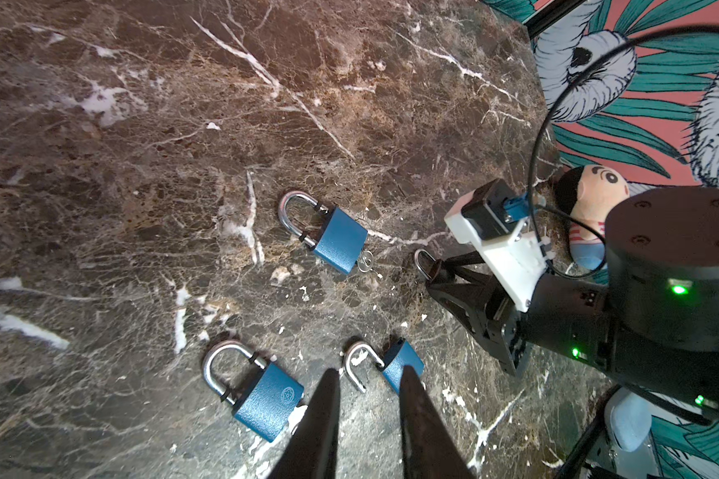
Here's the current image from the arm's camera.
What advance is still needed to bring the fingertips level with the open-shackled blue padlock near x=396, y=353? 11.9 centimetres
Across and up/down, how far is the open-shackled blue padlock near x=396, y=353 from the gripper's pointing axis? right 3.1 centimetres and down 13.1 centimetres
